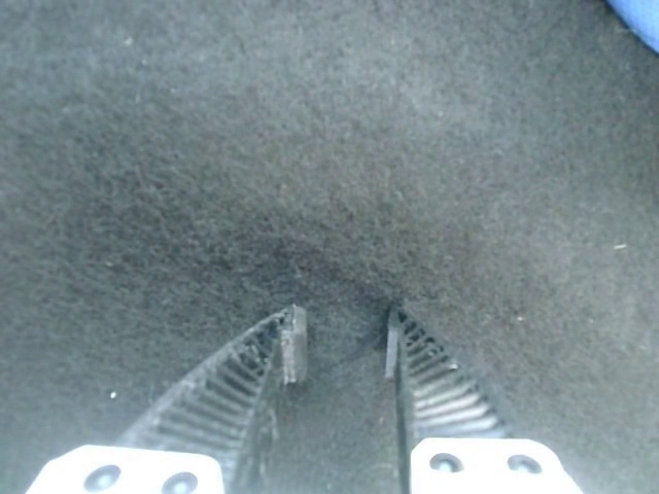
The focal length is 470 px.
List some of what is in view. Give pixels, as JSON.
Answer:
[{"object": "blue shirt", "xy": [640, 13]}]

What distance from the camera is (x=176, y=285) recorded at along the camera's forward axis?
0.125 metres

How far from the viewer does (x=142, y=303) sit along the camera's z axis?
0.125 meters

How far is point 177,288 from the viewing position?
125 mm
